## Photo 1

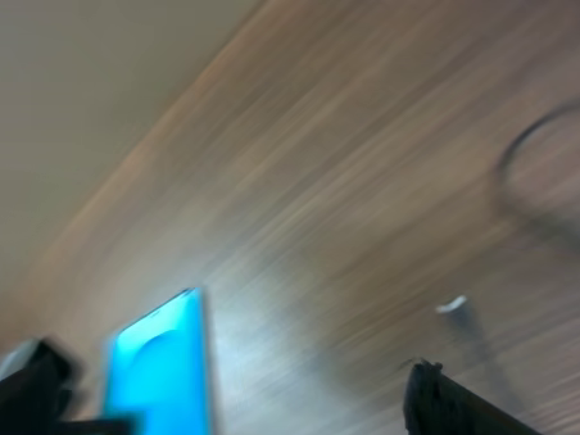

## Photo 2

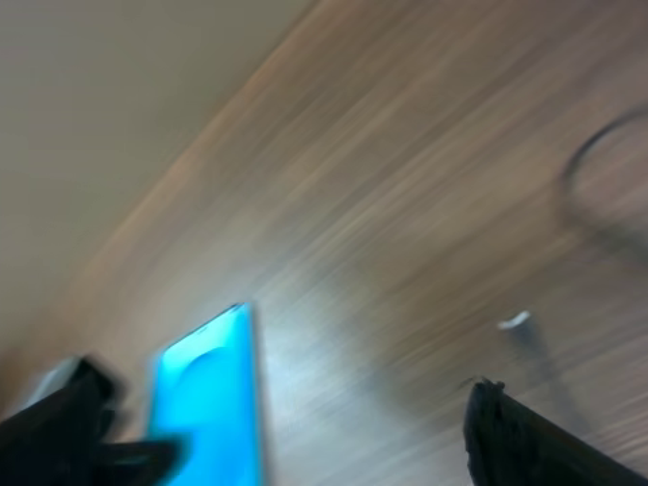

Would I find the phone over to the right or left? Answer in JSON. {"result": "left"}
